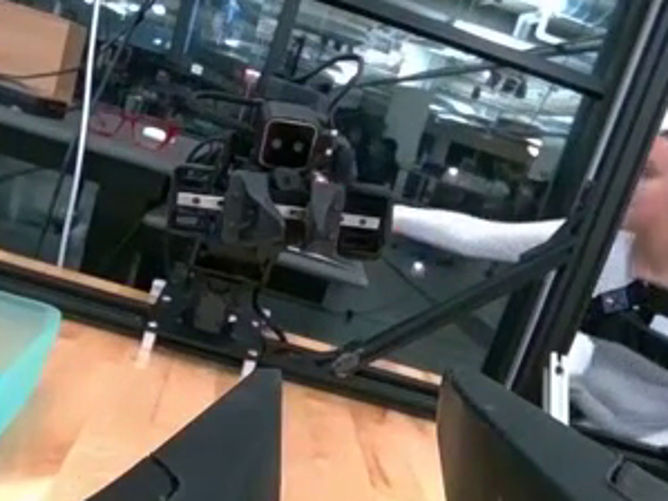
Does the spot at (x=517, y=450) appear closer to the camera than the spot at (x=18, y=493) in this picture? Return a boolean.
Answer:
true
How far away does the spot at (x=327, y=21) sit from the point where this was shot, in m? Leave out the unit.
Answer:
3.427
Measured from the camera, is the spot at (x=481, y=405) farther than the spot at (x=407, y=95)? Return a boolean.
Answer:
false
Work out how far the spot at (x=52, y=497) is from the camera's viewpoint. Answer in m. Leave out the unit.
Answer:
0.425
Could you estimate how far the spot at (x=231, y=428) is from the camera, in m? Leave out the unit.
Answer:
0.081
